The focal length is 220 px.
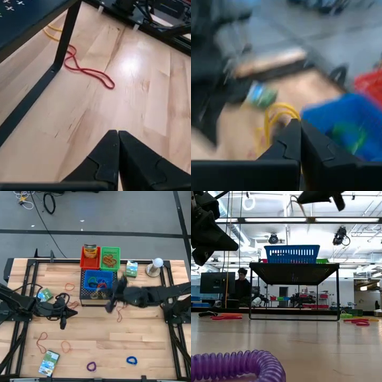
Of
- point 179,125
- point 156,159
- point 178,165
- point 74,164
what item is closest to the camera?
point 156,159

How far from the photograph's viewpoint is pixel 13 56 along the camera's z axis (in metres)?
0.344

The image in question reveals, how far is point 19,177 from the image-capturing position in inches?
8.60

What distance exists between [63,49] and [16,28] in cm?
18.5

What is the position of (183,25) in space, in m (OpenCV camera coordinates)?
(0.237, -0.187, 0.587)

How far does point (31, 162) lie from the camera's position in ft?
0.769

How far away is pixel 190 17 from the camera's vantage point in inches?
138.75

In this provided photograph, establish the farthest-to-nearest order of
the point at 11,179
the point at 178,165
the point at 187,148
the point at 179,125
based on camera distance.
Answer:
the point at 179,125 → the point at 187,148 → the point at 178,165 → the point at 11,179

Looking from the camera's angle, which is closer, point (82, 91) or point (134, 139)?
point (134, 139)

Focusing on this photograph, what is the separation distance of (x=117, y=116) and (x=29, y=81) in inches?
5.52

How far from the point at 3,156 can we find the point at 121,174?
179 mm

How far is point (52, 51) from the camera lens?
39.2cm

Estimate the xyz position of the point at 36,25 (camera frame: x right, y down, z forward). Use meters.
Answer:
(-0.047, -0.055, 0.175)

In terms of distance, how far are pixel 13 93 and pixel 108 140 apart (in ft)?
0.771

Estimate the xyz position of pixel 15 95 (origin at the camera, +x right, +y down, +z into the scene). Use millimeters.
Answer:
(-107, 1, 291)

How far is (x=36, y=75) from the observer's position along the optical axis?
0.333 meters

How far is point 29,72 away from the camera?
1.086 ft

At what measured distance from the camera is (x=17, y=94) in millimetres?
294

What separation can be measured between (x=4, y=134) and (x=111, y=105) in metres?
0.165

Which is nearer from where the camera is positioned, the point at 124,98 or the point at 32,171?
the point at 32,171

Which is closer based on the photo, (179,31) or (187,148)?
(187,148)

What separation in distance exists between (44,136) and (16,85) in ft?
0.294

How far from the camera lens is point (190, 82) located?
50.6cm
